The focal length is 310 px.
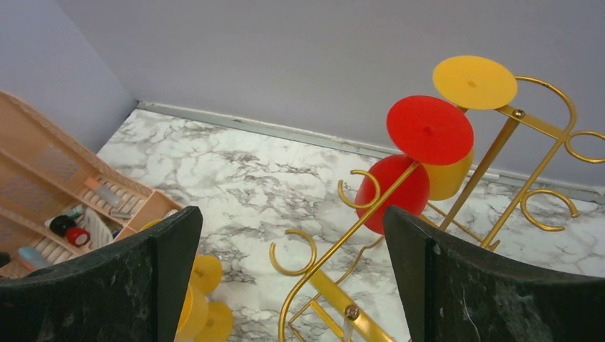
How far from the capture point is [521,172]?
0.605 meters

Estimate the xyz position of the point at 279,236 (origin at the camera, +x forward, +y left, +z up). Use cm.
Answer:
(60.1, 4.8, -12.4)

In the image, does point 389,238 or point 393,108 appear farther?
point 393,108

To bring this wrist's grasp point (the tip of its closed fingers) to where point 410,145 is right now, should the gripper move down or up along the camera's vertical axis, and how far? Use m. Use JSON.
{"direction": "up", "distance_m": 0.041}

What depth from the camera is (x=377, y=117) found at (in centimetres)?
62.9

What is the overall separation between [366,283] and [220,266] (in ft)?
0.888

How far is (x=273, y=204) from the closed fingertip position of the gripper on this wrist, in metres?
0.500

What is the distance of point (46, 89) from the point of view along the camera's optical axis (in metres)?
0.701

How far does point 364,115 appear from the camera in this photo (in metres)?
0.636

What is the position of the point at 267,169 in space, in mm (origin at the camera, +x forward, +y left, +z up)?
(694, 81, 7)

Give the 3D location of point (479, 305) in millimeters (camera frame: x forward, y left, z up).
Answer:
(69, -39, -30)

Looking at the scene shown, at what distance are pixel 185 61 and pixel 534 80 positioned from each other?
65.1 cm

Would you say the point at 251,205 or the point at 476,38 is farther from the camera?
the point at 251,205

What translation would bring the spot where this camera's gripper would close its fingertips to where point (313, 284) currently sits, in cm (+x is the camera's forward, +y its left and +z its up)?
(6.9, -1.2, -6.0)

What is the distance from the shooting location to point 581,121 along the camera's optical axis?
47.8 centimetres

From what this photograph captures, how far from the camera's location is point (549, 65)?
1.392 feet

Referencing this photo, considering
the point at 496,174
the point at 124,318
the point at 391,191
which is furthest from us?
the point at 496,174

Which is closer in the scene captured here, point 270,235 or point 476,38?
point 476,38

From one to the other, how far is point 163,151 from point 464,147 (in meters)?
0.709

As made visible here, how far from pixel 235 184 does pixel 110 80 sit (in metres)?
0.492

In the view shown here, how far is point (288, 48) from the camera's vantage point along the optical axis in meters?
0.560

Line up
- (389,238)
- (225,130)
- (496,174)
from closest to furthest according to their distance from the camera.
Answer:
(389,238) → (496,174) → (225,130)

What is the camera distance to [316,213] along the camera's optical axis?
61.9cm

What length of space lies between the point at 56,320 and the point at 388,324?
1.686 feet

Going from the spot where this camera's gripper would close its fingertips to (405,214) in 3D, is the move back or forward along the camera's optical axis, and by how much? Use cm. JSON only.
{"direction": "back", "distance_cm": 2.3}

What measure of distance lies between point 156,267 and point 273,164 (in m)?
0.602

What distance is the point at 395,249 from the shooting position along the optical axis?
0.429ft
